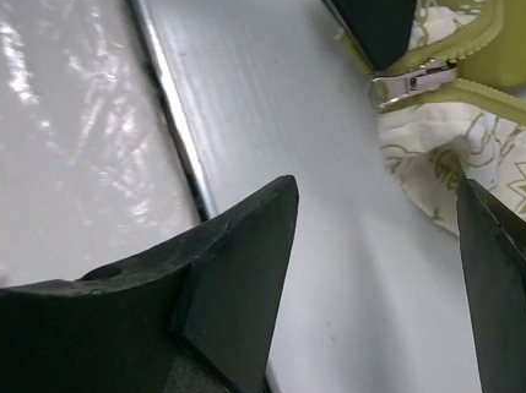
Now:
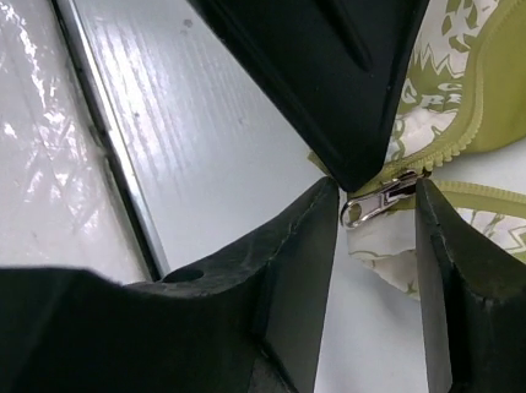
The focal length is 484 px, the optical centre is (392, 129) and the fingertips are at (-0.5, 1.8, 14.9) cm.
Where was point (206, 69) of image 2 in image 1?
[245, 14]
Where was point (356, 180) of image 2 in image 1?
[382, 55]
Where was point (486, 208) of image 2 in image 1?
[507, 117]
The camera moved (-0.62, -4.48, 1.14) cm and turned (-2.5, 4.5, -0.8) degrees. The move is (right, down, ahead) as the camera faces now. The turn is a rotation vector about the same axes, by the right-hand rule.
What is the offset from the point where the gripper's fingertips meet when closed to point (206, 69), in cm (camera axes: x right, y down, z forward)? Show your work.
Match in image 1: (245, 14)
Lens distortion: small
Without the rotation = (245, 14) rotated by (2.5, -4.5, 0.8) degrees = (202, -15)
Parallax in y = -15 - 69 = -84 px
Pixels from centre = -15 - 129 = -144 px
Depth = (focal length × move down - pixels from centre × move ahead) / parallax = (484 × (-4.48) - (-144) × 1.14) / (-84) = (-2168.32 - (-164.16)) / (-84) = -2004.16 / (-84) = 23.9 cm
Right of the camera = (x - centre x) × depth / focal length = (206 - 392) × 23.9 / 484 = -9.2 cm
Down from the camera = (y - centre y) × depth / focal length = (69 - 129) × 23.9 / 484 = -3.0 cm
Offset = (right, down, depth) - fingertips = (-9.2, -3.0, 23.9) - (-0.5, 1.8, 14.9) = (-8.7, -4.8, 9.0) cm
Between the fingers? no
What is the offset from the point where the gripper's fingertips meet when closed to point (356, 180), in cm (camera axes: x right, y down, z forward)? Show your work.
Match in image 1: (382, 55)
Lens distortion: small
Without the rotation = (382, 55) rotated by (2.5, -4.5, 0.8) degrees = (345, 32)
Parallax in y = 32 - 180 = -148 px
Pixels from centre = 32 - 129 = -97 px
Depth = (focal length × move down - pixels from centre × move ahead) / parallax = (484 × (-4.48) - (-97) × 1.14) / (-148) = (-2168.32 - (-110.58)) / (-148) = -2057.74 / (-148) = 13.9 cm
Right of the camera = (x - centre x) × depth / focal length = (356 - 392) × 13.9 / 484 = -1.0 cm
Down from the camera = (y - centre y) × depth / focal length = (180 - 129) × 13.9 / 484 = 1.5 cm
Offset = (right, down, depth) - fingertips = (-1.0, 1.5, 13.9) - (-0.5, 1.8, 14.9) = (-0.5, -0.3, -1.0) cm
Between the fingers? maybe
